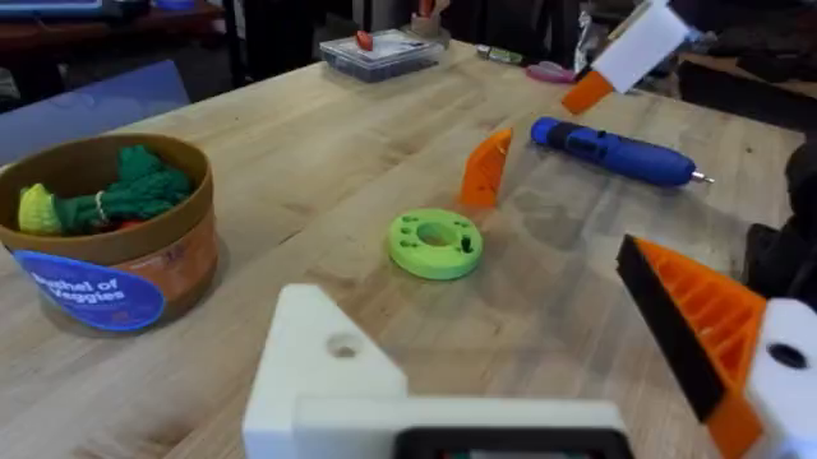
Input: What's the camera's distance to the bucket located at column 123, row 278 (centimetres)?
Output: 30.1 centimetres.
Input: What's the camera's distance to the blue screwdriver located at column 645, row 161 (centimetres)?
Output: 57.6 centimetres.
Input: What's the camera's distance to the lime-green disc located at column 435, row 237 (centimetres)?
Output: 45.8 centimetres.
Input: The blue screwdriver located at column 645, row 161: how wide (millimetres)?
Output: 45 millimetres.
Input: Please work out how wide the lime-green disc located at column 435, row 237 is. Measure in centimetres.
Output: 8.6 centimetres.
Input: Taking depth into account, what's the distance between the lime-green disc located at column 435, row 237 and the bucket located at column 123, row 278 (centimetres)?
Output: 26.6 centimetres.
